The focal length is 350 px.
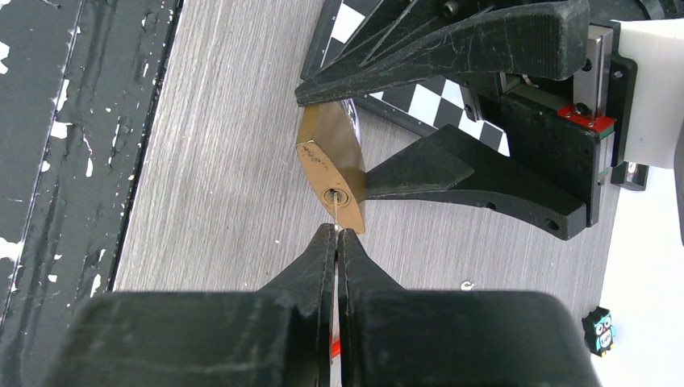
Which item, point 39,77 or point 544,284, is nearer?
point 39,77

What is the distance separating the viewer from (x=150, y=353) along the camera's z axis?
0.03 m

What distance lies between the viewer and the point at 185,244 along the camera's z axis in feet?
1.01

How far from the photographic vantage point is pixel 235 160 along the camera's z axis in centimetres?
32.1

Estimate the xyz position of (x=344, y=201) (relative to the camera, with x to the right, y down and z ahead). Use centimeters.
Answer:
(0.0, 0.3, 17.5)

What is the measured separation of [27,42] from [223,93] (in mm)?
138

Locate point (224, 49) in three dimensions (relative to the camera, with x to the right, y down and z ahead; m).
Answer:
(-0.107, -0.130, 0.311)

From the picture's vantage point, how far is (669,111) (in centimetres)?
11.7

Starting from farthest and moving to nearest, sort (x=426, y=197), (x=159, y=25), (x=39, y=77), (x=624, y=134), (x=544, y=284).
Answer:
1. (x=544, y=284)
2. (x=159, y=25)
3. (x=39, y=77)
4. (x=426, y=197)
5. (x=624, y=134)

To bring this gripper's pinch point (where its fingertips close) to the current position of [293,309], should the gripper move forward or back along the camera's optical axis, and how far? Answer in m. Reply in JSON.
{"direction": "back", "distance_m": 0.109}

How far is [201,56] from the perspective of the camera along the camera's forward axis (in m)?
0.30

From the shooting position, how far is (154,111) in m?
0.29

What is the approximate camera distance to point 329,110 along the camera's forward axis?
17.8 cm

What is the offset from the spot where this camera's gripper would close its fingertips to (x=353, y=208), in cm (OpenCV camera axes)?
(0.8, -1.0, 2.9)

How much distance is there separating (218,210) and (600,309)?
63.0 cm

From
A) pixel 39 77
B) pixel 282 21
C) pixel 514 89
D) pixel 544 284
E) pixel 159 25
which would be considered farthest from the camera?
pixel 544 284

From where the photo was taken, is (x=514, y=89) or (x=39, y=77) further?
(x=39, y=77)

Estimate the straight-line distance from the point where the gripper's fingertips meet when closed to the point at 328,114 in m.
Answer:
0.06

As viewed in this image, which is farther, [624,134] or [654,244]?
[654,244]

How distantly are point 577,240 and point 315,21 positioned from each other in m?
0.51

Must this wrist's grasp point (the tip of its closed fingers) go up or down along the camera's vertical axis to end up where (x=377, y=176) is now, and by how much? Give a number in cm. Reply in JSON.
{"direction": "up", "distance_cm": 2.8}

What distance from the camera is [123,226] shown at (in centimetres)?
28.6

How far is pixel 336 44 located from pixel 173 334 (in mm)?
343

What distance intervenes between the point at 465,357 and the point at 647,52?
133mm

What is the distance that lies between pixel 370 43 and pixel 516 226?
409 mm

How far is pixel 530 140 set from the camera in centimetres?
16.3

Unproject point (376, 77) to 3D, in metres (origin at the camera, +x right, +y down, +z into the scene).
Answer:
(0.014, -0.050, 0.150)
